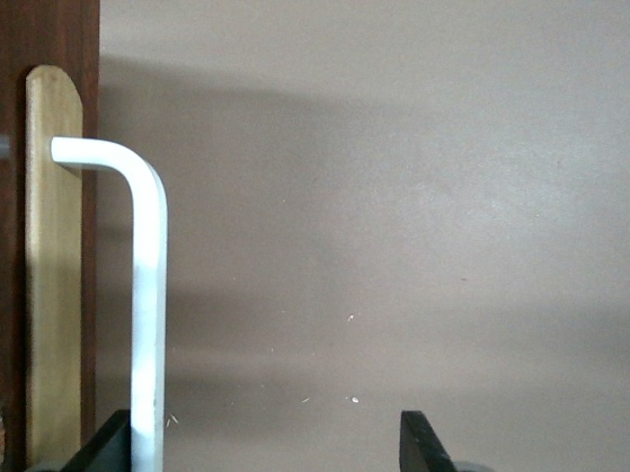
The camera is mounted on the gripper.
Lateral shift needed to align the end effector with the handle at <144, 338>? Give it in inches. Reply in plain English.
To line the gripper up with the handle at <144, 338>, it needs to move 1.4 inches left.

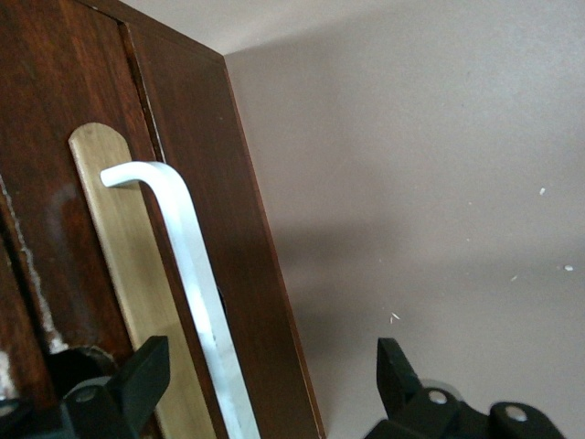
Lateral shift needed to align the end effector with the brass plate at <110, 239>? Give it in inches. Reply in plain English.
To line the gripper up with the brass plate at <110, 239>, it needs to move 2.7 inches left.

